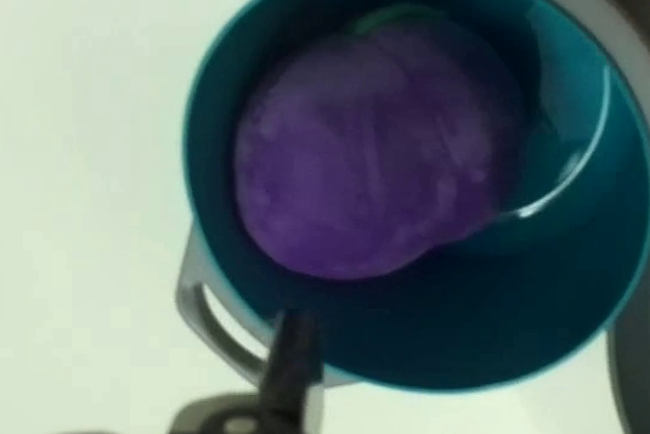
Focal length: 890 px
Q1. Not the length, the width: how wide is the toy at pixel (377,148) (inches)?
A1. About 3.2in.

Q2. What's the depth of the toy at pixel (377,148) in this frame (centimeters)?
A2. About 21.8cm.

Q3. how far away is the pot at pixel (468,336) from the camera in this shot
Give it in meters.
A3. About 0.249m.

